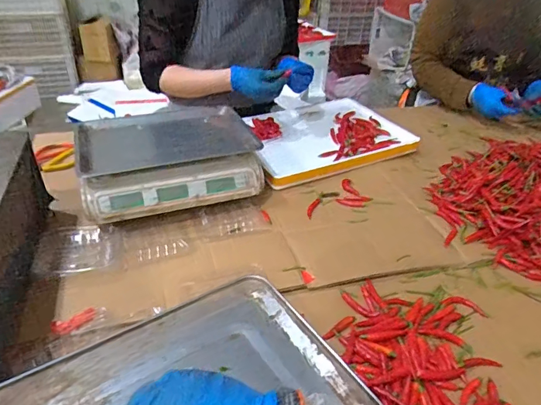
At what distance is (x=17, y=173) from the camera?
66.2 centimetres

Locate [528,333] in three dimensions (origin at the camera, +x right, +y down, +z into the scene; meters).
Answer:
(0.370, 0.188, 0.623)

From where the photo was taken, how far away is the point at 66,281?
0.669m

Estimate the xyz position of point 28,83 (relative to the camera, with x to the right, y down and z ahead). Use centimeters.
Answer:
(-125.4, -61.5, 226.0)

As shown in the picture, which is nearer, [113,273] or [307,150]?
[113,273]

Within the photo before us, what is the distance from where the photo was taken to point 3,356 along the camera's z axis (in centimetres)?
51.1

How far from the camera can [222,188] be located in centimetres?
81.5

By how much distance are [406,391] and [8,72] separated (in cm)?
246.3

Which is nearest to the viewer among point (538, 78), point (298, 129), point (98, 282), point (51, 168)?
point (98, 282)

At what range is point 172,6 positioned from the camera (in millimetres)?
984

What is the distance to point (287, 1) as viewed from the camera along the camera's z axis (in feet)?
3.687

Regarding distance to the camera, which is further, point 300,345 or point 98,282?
point 98,282

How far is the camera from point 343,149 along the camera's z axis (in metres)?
1.008

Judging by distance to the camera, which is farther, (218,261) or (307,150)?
(307,150)

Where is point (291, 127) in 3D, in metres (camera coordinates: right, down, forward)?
(0.053, -0.186, 1.076)

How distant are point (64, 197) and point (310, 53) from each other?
180.9 cm

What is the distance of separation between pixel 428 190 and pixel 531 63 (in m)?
0.600

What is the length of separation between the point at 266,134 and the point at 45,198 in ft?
1.639

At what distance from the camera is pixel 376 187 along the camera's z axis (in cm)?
94.7

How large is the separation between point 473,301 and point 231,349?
0.398m

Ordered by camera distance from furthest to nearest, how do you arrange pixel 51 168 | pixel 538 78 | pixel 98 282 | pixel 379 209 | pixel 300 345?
pixel 538 78
pixel 51 168
pixel 379 209
pixel 98 282
pixel 300 345

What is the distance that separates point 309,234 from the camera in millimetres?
789

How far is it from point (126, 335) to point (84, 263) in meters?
0.264
